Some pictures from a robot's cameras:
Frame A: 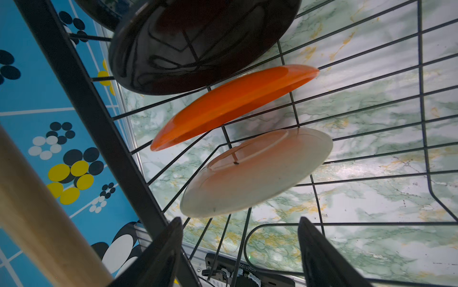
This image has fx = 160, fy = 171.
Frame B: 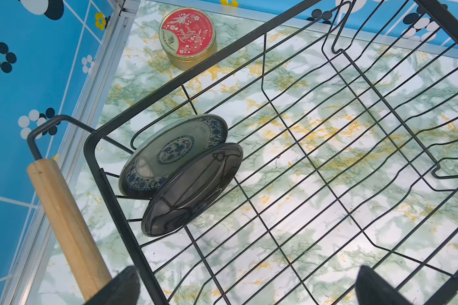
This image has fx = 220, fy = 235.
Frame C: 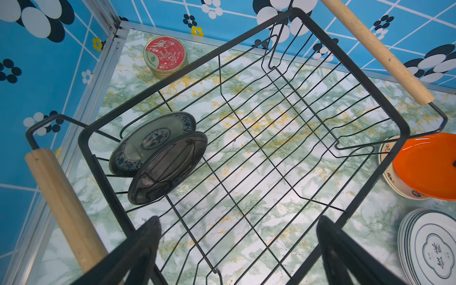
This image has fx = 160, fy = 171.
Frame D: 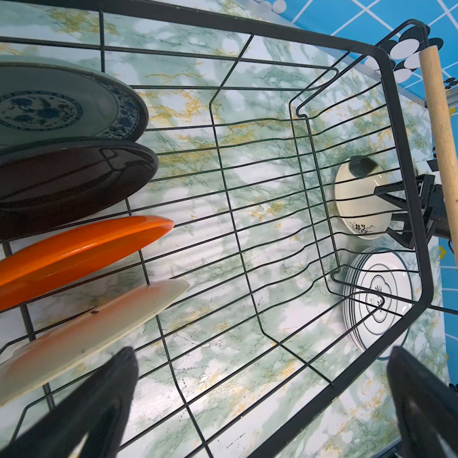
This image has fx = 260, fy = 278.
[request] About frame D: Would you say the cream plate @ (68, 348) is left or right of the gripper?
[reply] Going by the photo, left.
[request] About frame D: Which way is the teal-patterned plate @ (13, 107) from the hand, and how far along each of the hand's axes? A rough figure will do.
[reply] Should be 17 cm to the left, 7 cm up and 13 cm forward.
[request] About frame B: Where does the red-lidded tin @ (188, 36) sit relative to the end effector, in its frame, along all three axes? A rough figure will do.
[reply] Looks like 10 cm to the left, 8 cm up and 37 cm forward.
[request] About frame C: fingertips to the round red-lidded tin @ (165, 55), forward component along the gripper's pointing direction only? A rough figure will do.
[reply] 36 cm.
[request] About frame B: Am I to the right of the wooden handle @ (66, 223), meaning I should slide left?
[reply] Yes
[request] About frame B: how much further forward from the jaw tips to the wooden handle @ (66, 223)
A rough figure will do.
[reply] Around 6 cm to go.
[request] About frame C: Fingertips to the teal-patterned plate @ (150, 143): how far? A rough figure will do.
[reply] It measures 24 cm.
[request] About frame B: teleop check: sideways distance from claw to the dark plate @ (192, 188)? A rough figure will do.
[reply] I'd say 7 cm to the left.
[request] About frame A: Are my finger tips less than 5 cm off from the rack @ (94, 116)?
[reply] No
